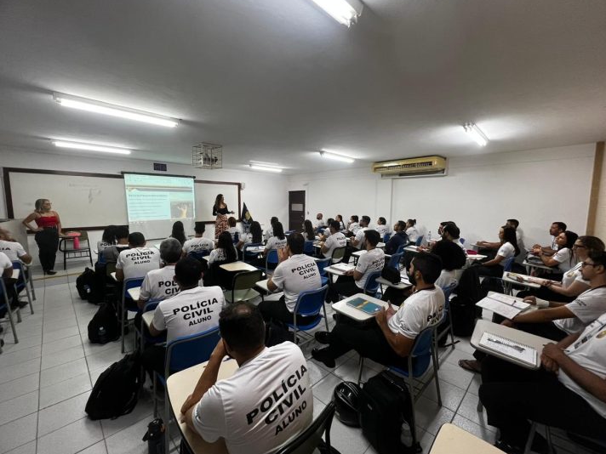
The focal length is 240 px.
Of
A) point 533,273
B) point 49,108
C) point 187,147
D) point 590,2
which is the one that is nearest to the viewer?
point 590,2

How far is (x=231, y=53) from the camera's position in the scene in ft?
6.58

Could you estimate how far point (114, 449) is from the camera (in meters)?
1.66

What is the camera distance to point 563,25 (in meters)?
1.59

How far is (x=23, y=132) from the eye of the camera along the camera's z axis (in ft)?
14.5

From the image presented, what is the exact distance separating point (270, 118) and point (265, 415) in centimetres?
364

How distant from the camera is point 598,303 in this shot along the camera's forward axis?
1698mm

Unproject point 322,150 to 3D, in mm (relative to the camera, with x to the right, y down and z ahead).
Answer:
(480, -1876, 5837)

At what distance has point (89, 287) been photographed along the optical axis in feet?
13.2

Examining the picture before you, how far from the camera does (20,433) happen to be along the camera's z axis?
177 centimetres

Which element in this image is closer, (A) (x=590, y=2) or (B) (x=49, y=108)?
(A) (x=590, y=2)

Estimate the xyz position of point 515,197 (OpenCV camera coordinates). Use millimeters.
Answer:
(5208, -714, 5775)

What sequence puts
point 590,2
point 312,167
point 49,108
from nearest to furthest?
point 590,2, point 49,108, point 312,167

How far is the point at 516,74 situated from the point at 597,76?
74 cm

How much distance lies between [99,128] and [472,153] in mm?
8166

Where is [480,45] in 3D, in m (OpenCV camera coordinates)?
(1.37, -1.40, 1.83)

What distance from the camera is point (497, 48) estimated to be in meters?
1.85

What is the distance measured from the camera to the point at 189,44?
1904mm

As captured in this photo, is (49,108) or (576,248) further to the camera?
(49,108)

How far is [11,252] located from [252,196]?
7.17 meters

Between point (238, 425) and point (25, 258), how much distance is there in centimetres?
502

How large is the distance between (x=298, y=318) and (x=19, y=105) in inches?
176

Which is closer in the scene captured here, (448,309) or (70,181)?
(448,309)
